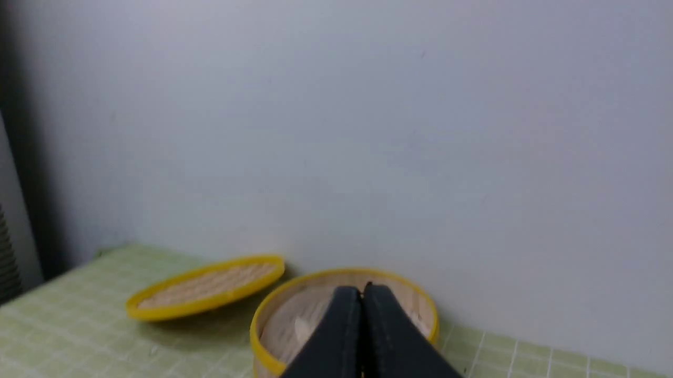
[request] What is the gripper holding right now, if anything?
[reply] The gripper doesn't appear to be holding anything.
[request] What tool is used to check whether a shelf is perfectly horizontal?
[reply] A spirit level
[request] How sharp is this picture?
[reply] Somewhat blurry and soft
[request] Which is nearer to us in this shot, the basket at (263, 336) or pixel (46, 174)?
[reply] Looks like the basket at (263, 336).
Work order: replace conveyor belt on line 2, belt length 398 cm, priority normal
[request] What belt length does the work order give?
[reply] The work order gives a belt length of 398 cm.
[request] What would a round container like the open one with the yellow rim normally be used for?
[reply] Holding or storing things
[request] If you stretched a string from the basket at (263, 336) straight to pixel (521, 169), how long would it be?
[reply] About 0.415 m apart.
